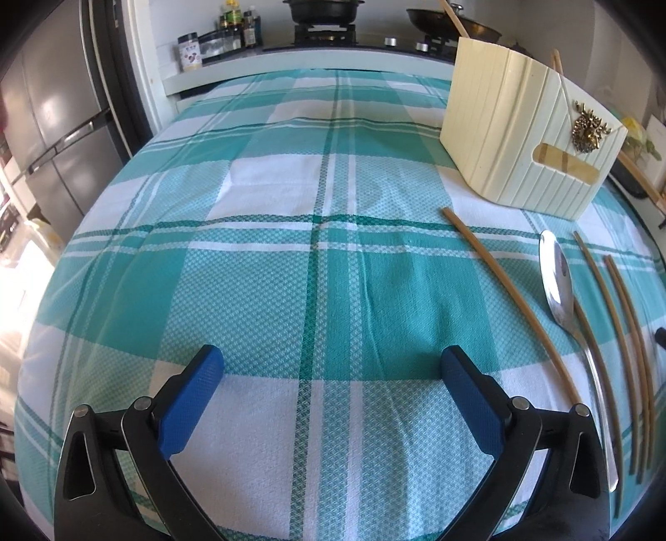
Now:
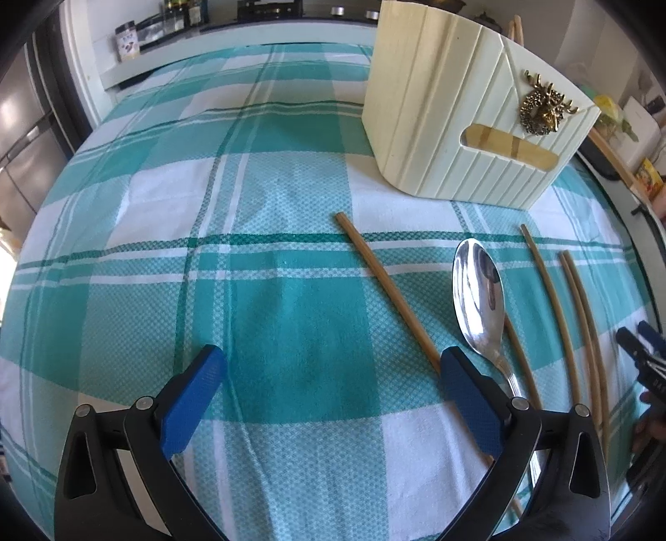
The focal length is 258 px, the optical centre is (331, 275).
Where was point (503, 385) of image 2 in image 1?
[578, 354]
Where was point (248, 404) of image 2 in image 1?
[390, 361]
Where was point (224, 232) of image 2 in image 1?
[349, 213]
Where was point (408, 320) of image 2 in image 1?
[510, 293]
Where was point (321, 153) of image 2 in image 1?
[417, 163]
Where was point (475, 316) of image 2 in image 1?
[556, 294]
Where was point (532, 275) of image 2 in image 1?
[587, 271]
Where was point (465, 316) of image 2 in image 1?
[551, 293]
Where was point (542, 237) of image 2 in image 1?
[590, 243]
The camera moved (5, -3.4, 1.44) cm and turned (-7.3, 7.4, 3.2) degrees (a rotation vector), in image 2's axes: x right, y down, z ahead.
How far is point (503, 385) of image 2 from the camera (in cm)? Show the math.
Match in image 1: (578, 354)
Lens distortion: too large to triangulate
Depth ≈ 10.9 cm
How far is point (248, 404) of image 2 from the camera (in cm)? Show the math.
Match in image 1: (390, 361)
Lens distortion: too large to triangulate
Depth ≈ 9.9 cm
